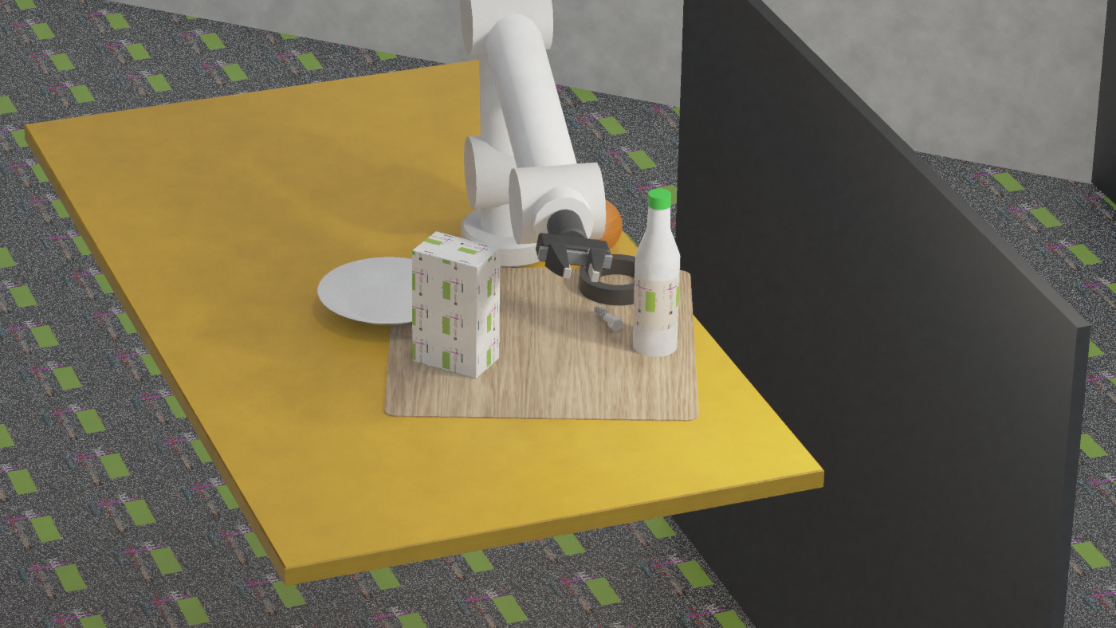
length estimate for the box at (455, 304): 0.18 m
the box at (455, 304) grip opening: 0.12 m
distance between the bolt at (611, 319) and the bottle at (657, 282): 0.13 m
